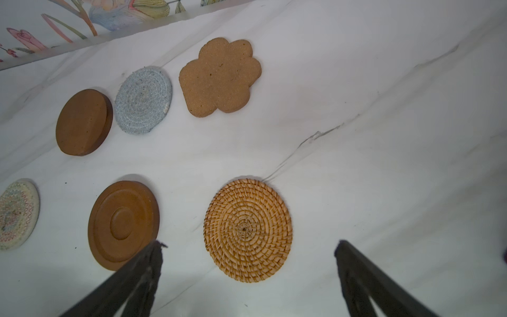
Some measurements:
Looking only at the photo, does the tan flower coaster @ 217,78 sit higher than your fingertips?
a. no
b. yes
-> b
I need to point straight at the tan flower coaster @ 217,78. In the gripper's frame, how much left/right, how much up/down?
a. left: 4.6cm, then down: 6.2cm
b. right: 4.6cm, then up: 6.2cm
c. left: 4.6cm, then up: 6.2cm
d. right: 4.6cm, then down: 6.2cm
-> c
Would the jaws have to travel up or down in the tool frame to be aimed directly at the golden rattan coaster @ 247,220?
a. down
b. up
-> a
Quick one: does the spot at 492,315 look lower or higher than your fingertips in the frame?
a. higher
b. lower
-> b
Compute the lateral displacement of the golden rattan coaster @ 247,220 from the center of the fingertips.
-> left: 0.2cm
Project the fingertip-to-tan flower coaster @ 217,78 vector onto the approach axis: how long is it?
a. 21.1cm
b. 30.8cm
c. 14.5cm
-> a
